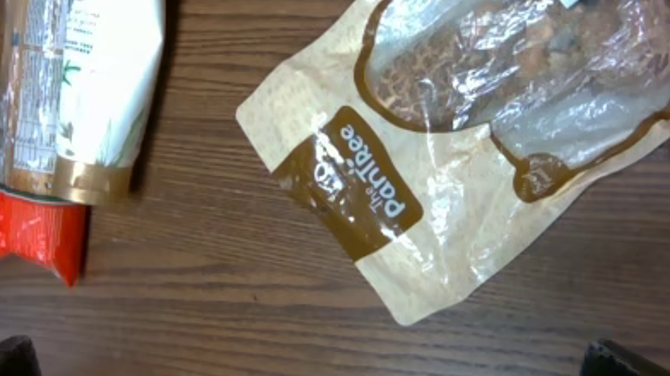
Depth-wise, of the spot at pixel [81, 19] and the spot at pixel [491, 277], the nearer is the spot at pixel [491, 277].
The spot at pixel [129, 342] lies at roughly 39.1 centimeters from the camera.
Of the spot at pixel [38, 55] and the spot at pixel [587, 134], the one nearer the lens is the spot at pixel [587, 134].
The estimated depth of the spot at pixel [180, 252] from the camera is 36.6 centimeters.
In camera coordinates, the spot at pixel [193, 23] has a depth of 34.5 centimeters.
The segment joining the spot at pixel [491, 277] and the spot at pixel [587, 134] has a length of 8.7 centimeters.
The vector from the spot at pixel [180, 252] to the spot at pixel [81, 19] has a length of 16.0 centimeters.
